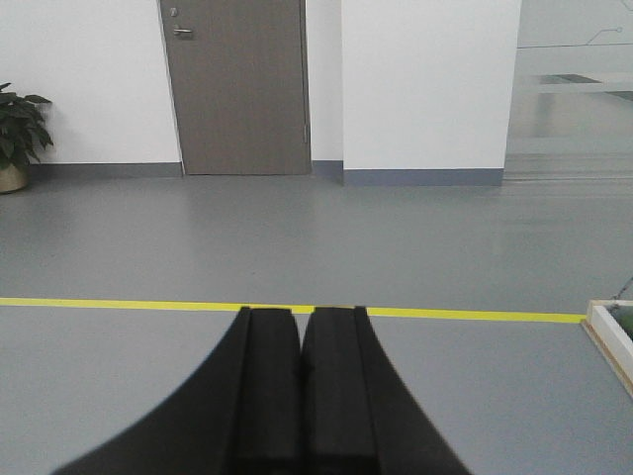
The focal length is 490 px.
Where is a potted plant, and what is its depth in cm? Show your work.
Position in the image: (23, 131)
Edges: (26, 96), (26, 184)
Apparent size = 184 − 96 = 88 px
True size ≈ 58.5 cm
Depth = focal length × true size / apparent size = 490 × 58.5 / 88 = 325.7 cm
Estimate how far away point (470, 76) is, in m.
2.765
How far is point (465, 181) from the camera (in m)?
2.993
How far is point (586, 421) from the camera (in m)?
1.251
